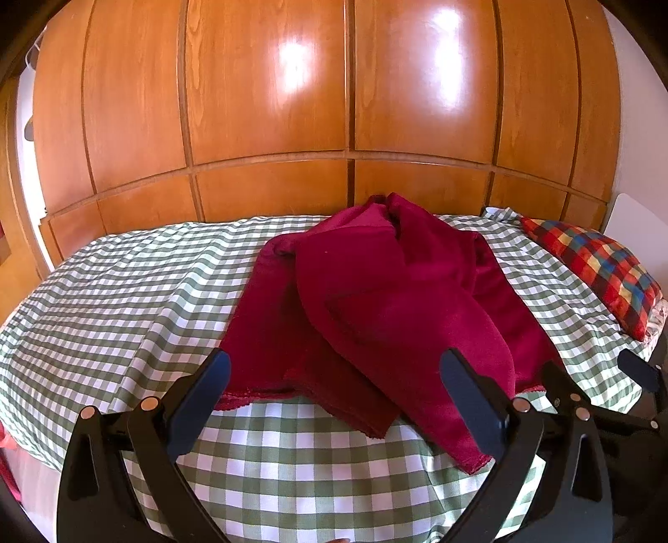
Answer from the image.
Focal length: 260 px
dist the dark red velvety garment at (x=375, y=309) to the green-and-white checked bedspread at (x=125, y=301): 40.4 centimeters
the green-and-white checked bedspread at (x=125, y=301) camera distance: 32.9 centimeters
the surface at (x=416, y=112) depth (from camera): 48.0 centimeters
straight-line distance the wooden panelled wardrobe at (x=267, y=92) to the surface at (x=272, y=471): 63.4 centimeters
